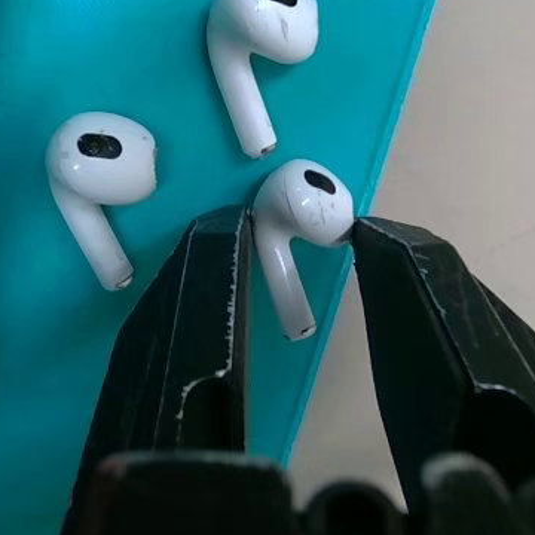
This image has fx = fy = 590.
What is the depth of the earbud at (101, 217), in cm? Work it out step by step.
True size ≈ 2.9 cm
Edge pixels: (101, 113), (101, 281)
Apparent size = 281 − 113 = 168 px
Distance = focal length × true size / apparent size = 590 × 2.9 / 168 = 10.2 cm
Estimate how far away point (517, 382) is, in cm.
6.1
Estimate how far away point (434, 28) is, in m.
0.111
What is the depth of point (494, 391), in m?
0.060
